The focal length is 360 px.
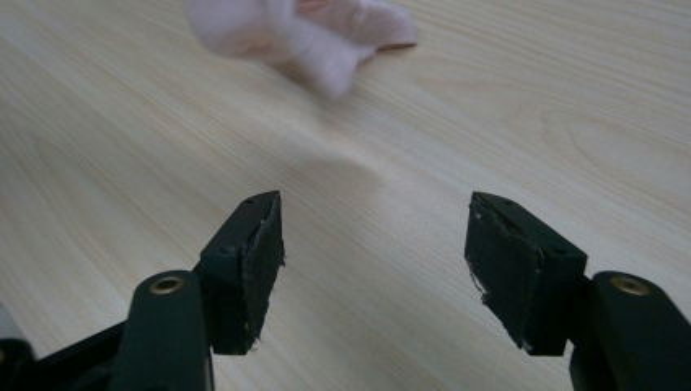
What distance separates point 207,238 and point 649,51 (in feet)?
0.908

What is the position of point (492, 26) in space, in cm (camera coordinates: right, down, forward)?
(9.8, -11.1, 23.3)

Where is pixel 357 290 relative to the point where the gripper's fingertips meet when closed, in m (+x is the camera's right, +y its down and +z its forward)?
(-0.003, 0.038, 0.054)

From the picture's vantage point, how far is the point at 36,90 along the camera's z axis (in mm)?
258

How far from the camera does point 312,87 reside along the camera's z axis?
0.227 metres

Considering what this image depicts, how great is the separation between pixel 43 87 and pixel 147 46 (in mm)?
80

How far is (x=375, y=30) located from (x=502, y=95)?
0.303ft

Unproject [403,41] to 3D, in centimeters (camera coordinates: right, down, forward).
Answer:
(3.9, -10.2, 23.5)

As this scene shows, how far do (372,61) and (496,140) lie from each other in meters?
0.095

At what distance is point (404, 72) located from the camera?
0.223 meters

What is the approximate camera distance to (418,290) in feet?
0.534

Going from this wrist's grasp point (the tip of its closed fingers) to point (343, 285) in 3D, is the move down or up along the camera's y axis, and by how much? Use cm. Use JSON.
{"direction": "down", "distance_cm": 3.6}

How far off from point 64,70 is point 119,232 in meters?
0.159

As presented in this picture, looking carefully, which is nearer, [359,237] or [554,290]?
[554,290]

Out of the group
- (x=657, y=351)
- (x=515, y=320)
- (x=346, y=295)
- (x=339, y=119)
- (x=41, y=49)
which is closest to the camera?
(x=657, y=351)

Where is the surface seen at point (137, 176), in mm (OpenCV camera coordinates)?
(-124, -11, 211)

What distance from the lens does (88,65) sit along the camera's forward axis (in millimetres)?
264

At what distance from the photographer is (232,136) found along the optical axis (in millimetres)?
216

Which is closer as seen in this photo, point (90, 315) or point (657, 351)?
point (657, 351)

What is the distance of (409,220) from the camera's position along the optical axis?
0.586 feet

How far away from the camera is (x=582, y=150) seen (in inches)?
7.29

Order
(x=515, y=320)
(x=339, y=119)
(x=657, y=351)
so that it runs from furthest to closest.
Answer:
(x=339, y=119) → (x=515, y=320) → (x=657, y=351)

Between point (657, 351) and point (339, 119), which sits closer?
point (657, 351)

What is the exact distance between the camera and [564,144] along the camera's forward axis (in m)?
0.188

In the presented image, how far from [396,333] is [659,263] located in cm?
12.1

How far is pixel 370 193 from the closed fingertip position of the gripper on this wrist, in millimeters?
76

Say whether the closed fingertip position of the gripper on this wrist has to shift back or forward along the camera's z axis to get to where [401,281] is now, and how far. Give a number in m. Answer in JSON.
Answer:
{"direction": "forward", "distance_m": 0.053}
